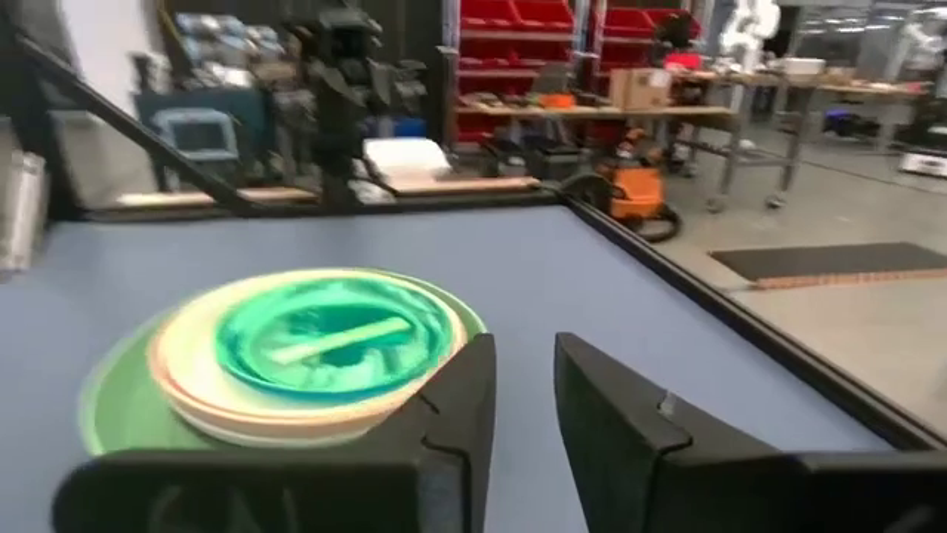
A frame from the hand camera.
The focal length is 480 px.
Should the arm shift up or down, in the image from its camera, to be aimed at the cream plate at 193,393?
Down
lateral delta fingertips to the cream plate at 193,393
15.0 cm left
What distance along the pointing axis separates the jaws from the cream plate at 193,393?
10.3 cm
